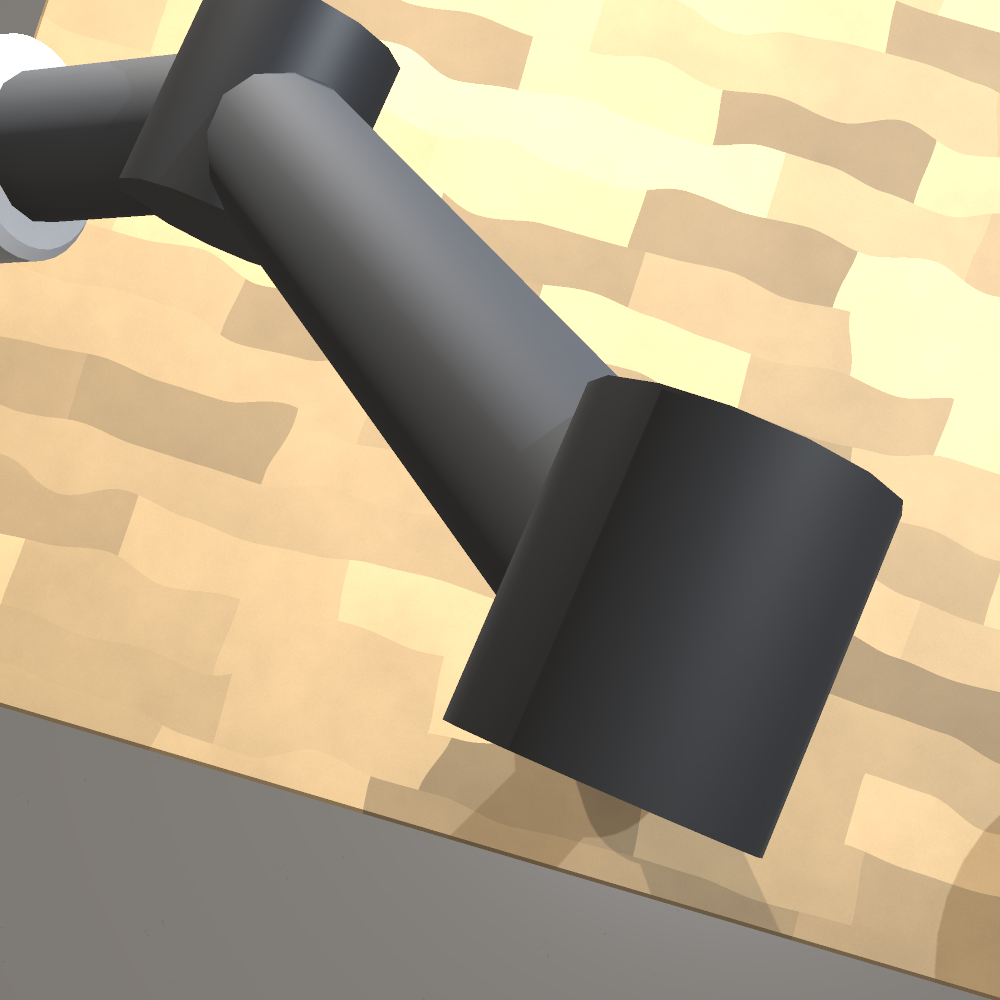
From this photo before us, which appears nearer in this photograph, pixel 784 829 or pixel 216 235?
pixel 216 235

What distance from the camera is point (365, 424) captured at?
2.829 ft

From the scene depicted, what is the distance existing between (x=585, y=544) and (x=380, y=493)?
1.977 feet

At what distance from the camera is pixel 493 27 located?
0.886 m

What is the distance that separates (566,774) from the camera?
25.1cm

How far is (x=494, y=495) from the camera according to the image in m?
0.291

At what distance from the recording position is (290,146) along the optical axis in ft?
1.313

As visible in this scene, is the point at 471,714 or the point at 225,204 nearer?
the point at 471,714

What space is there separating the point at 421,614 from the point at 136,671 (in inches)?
5.38

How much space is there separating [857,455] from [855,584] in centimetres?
60.7

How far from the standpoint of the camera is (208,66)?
0.439 m

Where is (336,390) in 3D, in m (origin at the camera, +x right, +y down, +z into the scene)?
(-0.078, -0.052, 0.864)

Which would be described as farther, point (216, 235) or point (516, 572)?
point (216, 235)

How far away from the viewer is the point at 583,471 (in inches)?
10.49

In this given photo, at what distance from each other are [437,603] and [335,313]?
504mm

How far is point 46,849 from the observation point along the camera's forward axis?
1.705 metres

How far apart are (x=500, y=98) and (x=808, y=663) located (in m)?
0.660

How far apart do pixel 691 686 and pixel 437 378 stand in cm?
8.9

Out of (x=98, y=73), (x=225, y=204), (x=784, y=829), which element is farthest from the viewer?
(x=784, y=829)

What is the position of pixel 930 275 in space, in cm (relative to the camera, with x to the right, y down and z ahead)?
(20.8, -10.8, 87.0)

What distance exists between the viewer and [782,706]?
25.8cm

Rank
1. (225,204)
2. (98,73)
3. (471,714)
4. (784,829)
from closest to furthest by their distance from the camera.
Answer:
(471,714) → (225,204) → (98,73) → (784,829)

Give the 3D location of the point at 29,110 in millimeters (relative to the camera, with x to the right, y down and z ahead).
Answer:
(-122, -101, 466)
